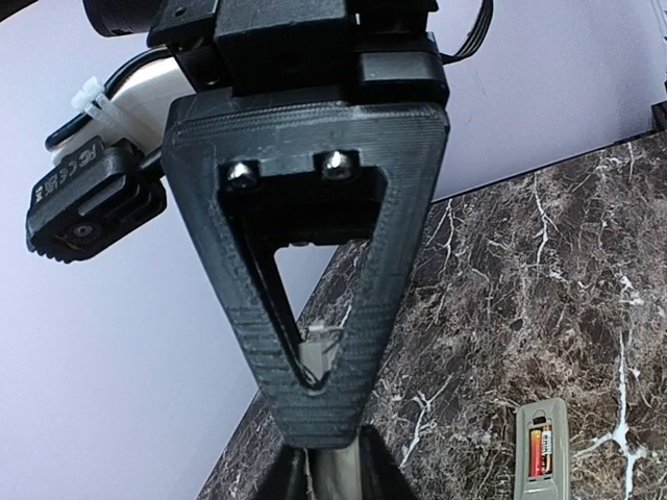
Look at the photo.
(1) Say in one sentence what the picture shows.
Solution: A black robotic gripper reaches over a dark marble-patterned surface, where a grey remote-like device lies with its battery compartment open.
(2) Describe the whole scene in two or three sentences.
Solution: A black gripper with a triangular cut-out finger fills the upper middle of the view, with a grey object at its tip. Beneath it is a dark brown surface with white marble-like veins, and a grey device with exposed batteries lies towards the lower right. A plain pale wall is behind the surface.
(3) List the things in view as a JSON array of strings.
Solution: ["black gripper", "black cables", "white cable tie", "dark marble-patterned surface", "grey remote-like device", "batteries", "grey object at the gripper's tip", "pale wall"]
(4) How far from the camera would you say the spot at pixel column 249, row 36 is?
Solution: 0.059 m.
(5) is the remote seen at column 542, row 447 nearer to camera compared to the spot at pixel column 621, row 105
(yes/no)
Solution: Yes.
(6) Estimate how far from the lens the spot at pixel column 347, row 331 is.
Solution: 0.073 m.
